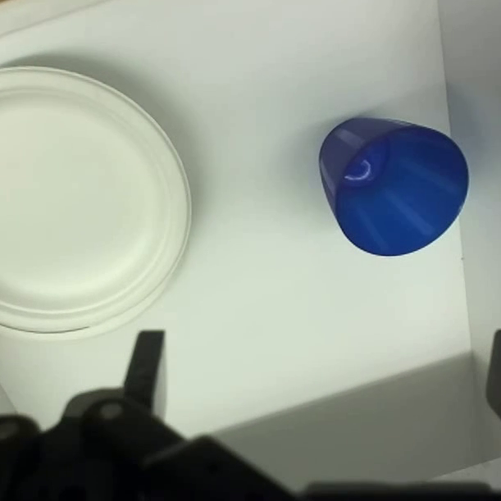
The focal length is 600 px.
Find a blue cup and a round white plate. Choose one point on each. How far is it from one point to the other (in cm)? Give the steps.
Blue cup: at (394, 174), depth: about 33.4 cm
Round white plate: at (41, 186), depth: about 37.9 cm
Difference across the image: about 20.9 cm
Depth difference = 37.9 - 33.4 = 4.5 cm
Straight-line distance = sqrt(difference across the image^2 + depth difference^2) = sqrt(20.9^2 + 4.5^2) = 21.4 cm
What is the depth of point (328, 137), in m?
0.396
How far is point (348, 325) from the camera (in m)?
0.476
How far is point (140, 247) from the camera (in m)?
0.401
